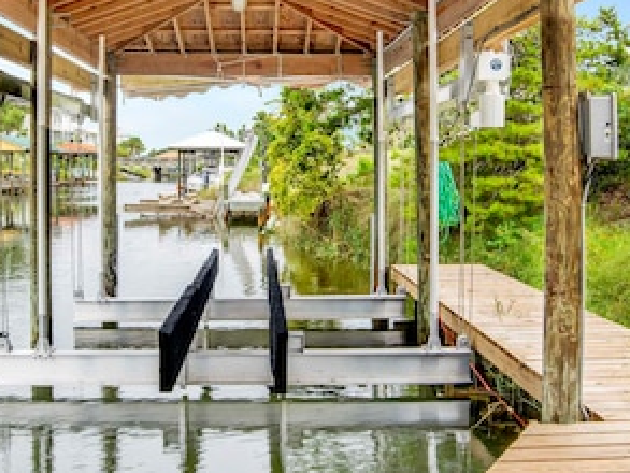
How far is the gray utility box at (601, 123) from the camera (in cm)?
351.8
